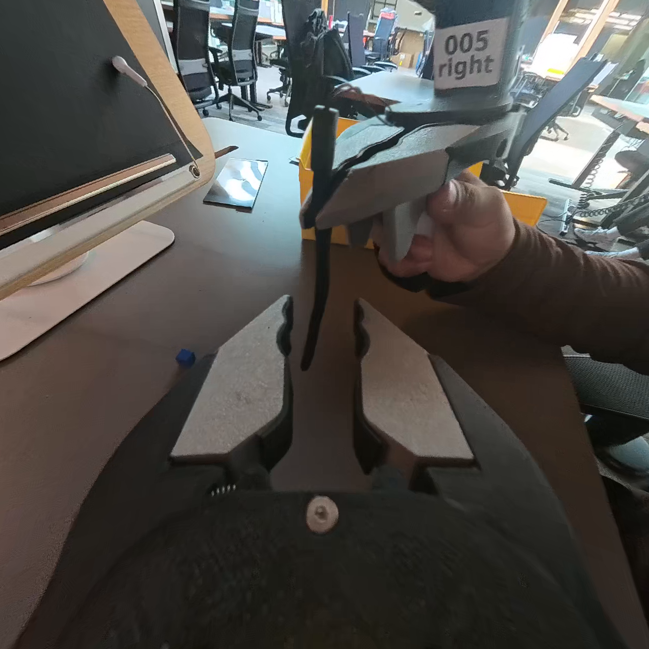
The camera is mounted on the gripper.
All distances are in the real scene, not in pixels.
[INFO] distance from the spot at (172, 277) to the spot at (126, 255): 6.2 cm
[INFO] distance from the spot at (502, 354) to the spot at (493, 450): 25.7 cm
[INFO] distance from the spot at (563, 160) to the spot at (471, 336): 529.6 cm
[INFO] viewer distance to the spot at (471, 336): 29.0 cm
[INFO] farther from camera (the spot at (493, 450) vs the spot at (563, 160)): the spot at (563, 160)
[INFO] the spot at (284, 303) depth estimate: 12.4 cm
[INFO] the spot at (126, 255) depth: 30.3 cm
